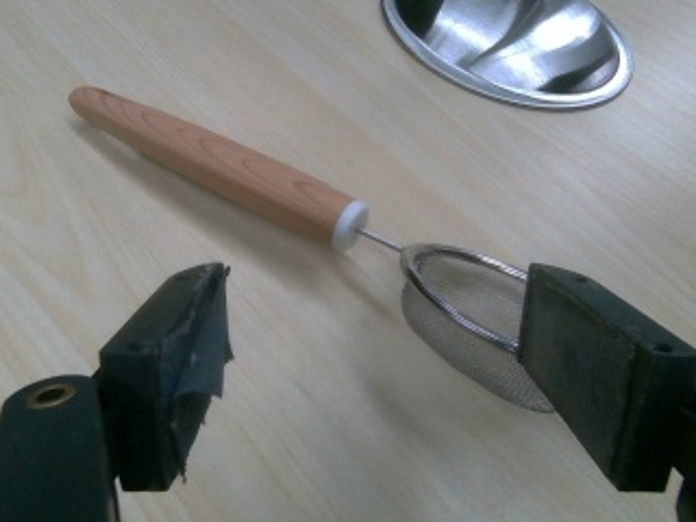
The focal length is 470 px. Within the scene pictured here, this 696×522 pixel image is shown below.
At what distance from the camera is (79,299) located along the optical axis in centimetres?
14.5

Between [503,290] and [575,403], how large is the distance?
3.65 inches

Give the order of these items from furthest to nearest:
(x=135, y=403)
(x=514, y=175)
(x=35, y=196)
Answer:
(x=514, y=175)
(x=35, y=196)
(x=135, y=403)

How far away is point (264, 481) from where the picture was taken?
12.7cm

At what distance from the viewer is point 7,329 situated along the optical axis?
0.14m

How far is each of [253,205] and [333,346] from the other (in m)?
0.05

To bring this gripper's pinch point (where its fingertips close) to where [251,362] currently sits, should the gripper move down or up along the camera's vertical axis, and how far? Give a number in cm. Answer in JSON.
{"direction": "down", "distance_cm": 2.5}

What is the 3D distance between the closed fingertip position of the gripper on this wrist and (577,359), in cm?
4.7

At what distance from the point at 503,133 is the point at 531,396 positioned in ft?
0.42

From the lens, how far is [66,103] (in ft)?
0.62

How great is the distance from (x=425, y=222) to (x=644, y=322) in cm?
11.6

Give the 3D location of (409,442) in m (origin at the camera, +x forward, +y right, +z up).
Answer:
(0.140, 0.018, -0.053)

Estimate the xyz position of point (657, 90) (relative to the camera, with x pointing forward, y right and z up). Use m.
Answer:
(0.265, 0.171, 0.094)

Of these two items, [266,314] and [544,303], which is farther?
[266,314]

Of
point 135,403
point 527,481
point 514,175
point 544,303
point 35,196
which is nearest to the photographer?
point 135,403

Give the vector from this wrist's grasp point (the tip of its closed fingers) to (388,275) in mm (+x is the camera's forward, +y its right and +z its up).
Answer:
(57, 9, 1)

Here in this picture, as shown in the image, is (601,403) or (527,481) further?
(527,481)

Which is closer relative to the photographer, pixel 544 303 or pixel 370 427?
pixel 544 303

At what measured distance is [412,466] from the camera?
5.36 inches

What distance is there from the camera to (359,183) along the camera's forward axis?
0.628 feet

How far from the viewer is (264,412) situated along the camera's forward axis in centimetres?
13.7

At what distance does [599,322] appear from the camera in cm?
7.7

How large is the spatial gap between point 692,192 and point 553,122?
0.07 m

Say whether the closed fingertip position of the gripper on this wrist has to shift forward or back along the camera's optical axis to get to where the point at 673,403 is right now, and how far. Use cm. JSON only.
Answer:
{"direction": "back", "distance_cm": 4.5}

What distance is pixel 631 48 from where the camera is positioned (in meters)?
0.28

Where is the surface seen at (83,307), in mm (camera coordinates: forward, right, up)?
(144, -82, -15)

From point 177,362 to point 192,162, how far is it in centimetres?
10.0
